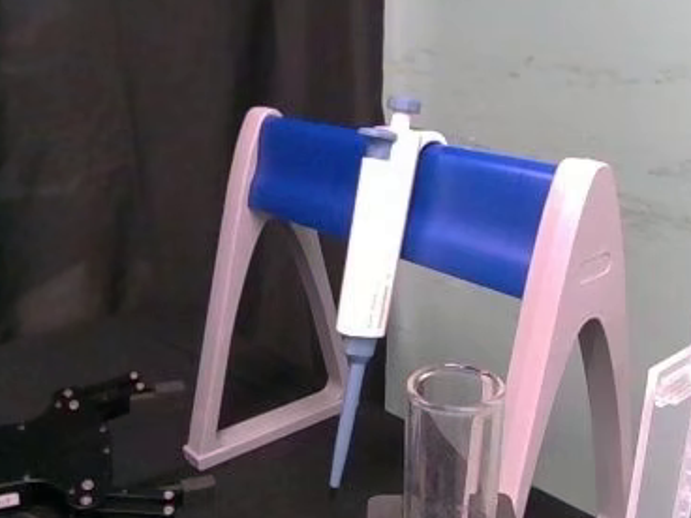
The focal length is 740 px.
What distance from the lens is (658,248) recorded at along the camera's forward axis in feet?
2.51

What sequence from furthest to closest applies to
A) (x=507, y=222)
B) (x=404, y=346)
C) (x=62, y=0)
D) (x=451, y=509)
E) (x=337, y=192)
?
(x=404, y=346), (x=62, y=0), (x=337, y=192), (x=507, y=222), (x=451, y=509)

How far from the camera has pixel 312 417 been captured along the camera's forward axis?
0.67 meters

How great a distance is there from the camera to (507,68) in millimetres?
835

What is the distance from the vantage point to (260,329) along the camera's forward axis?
1.04 meters

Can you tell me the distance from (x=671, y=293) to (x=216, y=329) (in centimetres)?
48.3

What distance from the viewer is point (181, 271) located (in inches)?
36.20

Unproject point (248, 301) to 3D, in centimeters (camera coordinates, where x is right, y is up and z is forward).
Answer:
(-12.9, -5.8, 100.5)

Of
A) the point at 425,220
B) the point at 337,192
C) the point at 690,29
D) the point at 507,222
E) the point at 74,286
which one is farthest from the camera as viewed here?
the point at 74,286

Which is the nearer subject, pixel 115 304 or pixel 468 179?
pixel 468 179

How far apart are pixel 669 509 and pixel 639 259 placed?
47.4 cm

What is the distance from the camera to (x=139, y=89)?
828 mm

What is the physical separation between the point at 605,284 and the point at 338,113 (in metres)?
0.60

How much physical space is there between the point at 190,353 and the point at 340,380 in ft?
0.62

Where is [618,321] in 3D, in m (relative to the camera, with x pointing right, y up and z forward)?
(0.148, -0.034, 0.391)

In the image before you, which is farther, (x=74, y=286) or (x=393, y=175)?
(x=74, y=286)

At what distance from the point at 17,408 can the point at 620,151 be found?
0.64m

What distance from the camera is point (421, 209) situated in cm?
42.3

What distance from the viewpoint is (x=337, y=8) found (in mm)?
879

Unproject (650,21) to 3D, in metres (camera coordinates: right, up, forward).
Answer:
(0.296, 0.230, 0.705)

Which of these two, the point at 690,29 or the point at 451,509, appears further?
the point at 690,29

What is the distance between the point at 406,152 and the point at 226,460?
0.32 meters

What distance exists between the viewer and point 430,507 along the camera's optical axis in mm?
133
